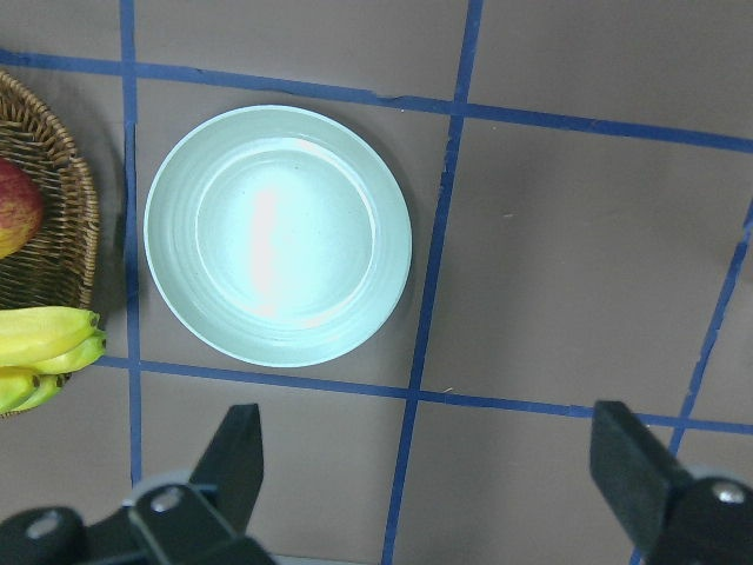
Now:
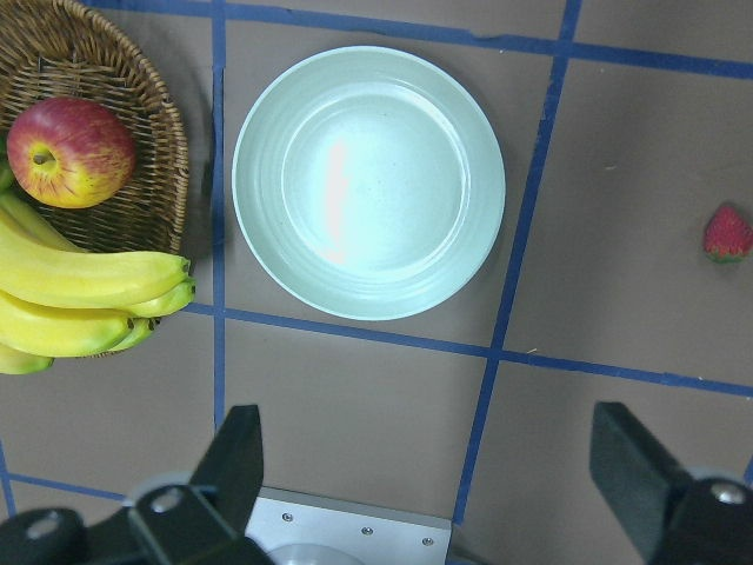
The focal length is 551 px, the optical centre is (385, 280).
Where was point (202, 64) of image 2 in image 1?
[114, 119]
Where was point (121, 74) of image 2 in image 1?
[29, 129]
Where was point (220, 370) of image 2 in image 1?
[136, 425]
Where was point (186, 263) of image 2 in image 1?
[94, 316]
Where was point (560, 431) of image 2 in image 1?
[480, 468]
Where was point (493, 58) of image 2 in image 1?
[396, 116]
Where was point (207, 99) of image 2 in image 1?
[119, 153]
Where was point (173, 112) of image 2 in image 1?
[82, 166]
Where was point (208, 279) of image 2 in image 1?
[122, 332]
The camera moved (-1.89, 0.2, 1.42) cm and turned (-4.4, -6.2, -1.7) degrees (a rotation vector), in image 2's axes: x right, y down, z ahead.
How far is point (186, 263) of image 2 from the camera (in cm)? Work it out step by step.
Match in image 1: (94, 316)
Lens distortion: small
Corrected for the turn = (94, 316) rotated by (4.4, 6.2, 1.7) degrees = (166, 266)
Disparity in x = 166 - 186 = -20 px
Pixels from centre = 166 - 385 = -219 px
Depth = (focal length * move right - pixels from centre * move ahead) / disparity = (551 * (-1.89) - (-219) * 1.42) / (-20) = (-1041.39 - (-310.98)) / (-20) = -730.41 / (-20) = 36.5 cm
